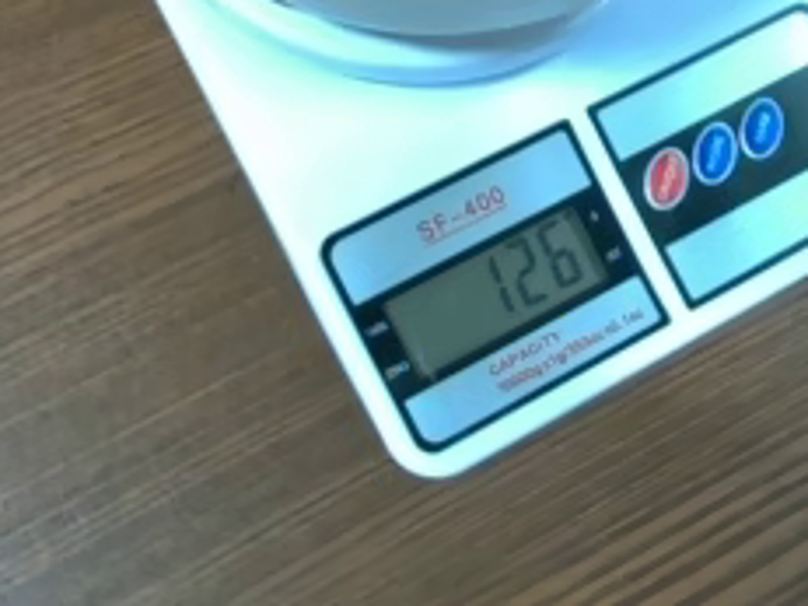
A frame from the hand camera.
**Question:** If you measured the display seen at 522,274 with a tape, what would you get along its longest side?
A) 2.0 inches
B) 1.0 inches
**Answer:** A) 2.0 inches

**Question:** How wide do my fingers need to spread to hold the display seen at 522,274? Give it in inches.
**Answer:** 0.8 inches

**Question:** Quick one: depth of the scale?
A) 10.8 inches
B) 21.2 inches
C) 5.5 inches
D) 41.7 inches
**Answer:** A) 10.8 inches

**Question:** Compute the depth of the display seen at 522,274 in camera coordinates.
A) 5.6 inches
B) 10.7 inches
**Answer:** B) 10.7 inches

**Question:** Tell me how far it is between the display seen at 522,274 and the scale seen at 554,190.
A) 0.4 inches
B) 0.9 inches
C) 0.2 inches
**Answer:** B) 0.9 inches

